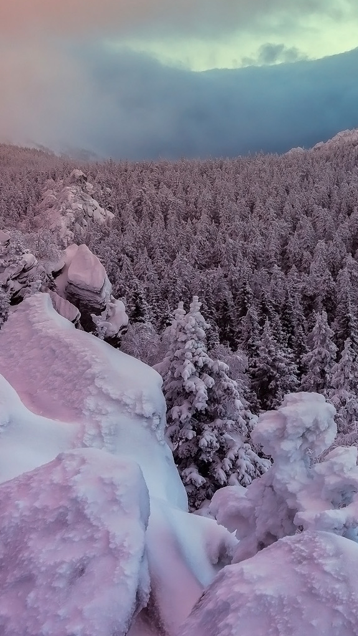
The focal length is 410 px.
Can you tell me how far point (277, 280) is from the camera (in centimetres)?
4462

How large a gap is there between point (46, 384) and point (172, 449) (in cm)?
595

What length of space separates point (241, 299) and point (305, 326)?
7.25 metres

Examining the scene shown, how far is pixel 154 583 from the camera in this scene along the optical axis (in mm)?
6068

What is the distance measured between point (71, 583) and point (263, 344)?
27.5 meters

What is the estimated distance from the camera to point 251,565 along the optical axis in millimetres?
4666

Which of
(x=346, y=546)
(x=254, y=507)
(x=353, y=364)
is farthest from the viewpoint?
(x=353, y=364)

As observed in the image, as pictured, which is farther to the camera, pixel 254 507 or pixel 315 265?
pixel 315 265

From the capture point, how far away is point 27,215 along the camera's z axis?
72489mm

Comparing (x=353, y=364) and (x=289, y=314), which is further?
(x=289, y=314)

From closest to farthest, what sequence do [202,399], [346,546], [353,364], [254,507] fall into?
[346,546] → [254,507] → [202,399] → [353,364]

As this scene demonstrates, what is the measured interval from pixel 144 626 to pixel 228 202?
248 feet

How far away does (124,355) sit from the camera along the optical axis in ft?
38.0

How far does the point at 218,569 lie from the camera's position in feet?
23.1

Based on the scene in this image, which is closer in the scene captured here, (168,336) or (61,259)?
(168,336)

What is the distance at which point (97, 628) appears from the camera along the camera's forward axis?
444 centimetres

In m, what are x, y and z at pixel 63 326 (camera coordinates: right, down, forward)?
(-3.54, 0.26, 12.64)

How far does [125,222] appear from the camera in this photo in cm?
7039

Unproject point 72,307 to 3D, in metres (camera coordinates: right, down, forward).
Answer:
(-5.66, -0.58, 21.94)

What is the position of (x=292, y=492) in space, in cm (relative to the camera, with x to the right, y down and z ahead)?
(172, 262, 635)

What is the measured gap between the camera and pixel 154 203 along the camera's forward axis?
78.9 m

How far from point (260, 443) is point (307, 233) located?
185 ft

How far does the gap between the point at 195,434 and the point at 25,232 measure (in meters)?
55.0
